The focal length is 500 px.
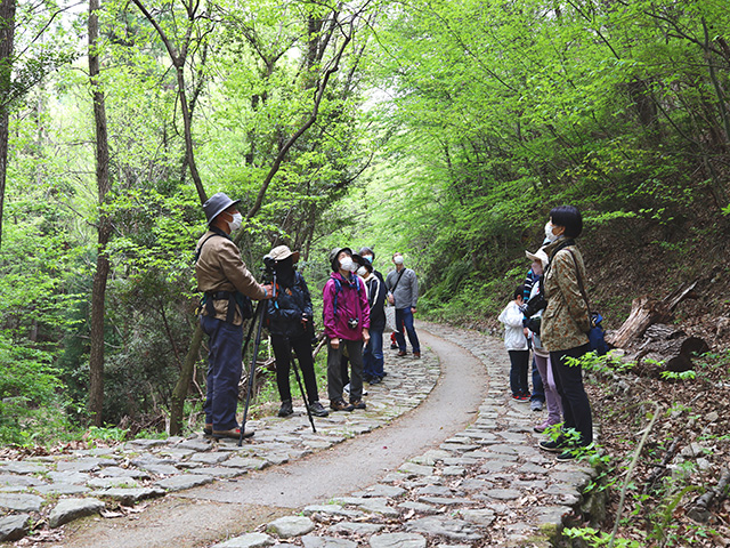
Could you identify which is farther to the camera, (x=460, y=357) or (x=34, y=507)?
(x=460, y=357)

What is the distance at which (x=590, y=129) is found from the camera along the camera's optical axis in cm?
1076

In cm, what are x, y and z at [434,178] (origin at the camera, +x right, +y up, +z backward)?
(239, 330, -1739)

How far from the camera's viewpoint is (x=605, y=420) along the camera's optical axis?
6.28 m

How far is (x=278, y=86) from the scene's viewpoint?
467 inches

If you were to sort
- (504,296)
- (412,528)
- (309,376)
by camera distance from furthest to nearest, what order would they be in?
1. (504,296)
2. (309,376)
3. (412,528)

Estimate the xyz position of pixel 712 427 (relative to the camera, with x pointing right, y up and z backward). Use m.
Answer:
(3.47, -1.53, -5.03)

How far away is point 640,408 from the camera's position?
19.1 ft

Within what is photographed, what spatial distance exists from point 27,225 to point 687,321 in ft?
64.9

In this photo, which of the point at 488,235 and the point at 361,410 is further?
the point at 488,235

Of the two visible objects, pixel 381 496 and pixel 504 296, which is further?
pixel 504 296

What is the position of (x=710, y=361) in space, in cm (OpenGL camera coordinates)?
(442, -112, -644)

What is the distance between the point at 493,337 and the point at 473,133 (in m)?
6.06

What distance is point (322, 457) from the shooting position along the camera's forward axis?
509cm

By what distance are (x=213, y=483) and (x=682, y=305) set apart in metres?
8.32

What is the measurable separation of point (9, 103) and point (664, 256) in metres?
12.4

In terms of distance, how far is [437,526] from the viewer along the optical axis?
3.26 meters

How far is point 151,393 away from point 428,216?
37.5 feet

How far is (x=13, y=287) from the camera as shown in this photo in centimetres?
1697

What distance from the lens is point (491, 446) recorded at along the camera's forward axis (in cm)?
530

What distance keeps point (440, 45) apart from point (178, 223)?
24.2ft

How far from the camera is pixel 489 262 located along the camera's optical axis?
2055 centimetres

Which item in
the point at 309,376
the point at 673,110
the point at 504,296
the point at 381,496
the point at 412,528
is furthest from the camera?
the point at 504,296
